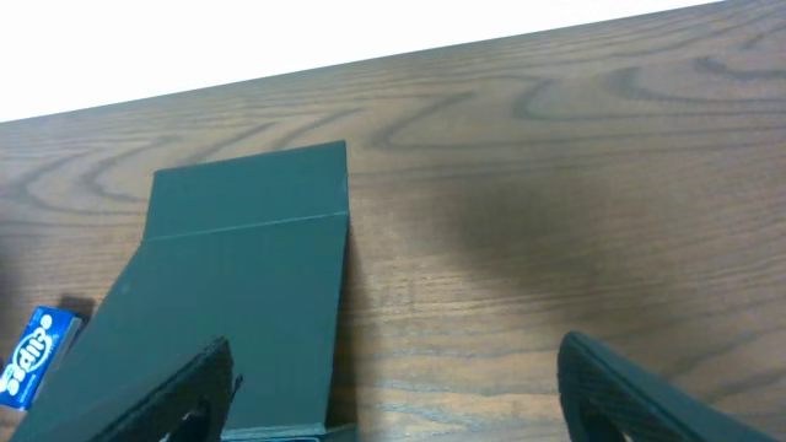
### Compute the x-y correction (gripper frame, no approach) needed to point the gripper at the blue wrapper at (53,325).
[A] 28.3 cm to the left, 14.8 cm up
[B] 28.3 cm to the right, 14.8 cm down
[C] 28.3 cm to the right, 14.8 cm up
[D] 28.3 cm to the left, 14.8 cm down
D

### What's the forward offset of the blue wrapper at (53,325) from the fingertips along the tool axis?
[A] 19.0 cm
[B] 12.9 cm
A

